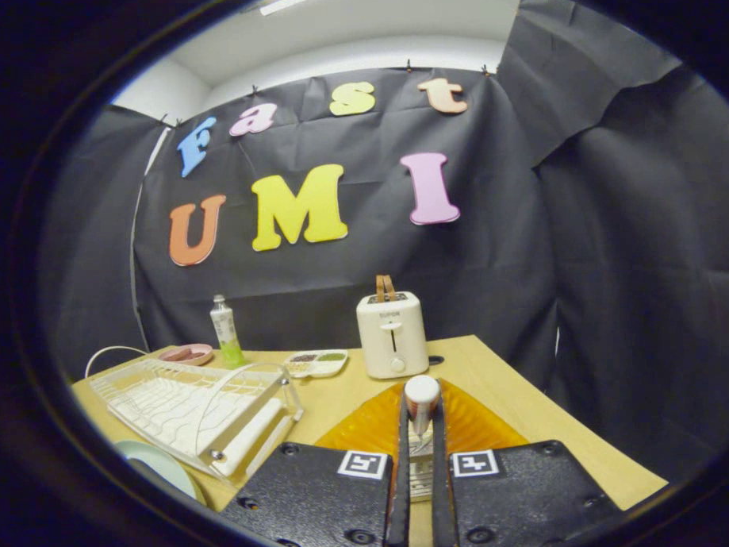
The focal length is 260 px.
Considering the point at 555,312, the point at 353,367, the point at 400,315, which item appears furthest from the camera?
the point at 555,312

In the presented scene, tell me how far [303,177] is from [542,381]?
1.22 m

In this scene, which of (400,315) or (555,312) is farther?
(555,312)

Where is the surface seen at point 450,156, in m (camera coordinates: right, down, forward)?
(0.273, -0.478, 0.770)

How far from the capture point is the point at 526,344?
2.341ft

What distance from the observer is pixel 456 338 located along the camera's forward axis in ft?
2.01

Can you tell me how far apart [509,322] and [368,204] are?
2.102ft

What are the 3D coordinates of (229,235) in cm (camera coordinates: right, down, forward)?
(-51.2, -16.1, 84.4)

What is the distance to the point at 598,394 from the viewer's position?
412mm

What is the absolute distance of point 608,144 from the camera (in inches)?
12.54

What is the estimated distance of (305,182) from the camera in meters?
0.83

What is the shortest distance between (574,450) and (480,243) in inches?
28.80

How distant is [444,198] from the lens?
2.521 feet

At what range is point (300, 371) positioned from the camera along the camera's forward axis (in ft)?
1.68

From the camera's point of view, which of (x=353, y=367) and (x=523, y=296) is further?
(x=523, y=296)

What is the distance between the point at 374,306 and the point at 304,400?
23.2 centimetres

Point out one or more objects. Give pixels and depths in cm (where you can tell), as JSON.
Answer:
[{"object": "white toaster", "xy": [391, 333], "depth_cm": 42.9}, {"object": "pale plate", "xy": [161, 464]}, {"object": "spoon", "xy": [421, 394]}, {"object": "green-and-white bottle", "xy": [226, 332], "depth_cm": 57.8}, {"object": "wooden table", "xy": [535, 419], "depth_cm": 19.9}, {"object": "pink dish", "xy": [187, 354]}]

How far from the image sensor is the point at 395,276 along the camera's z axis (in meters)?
0.78
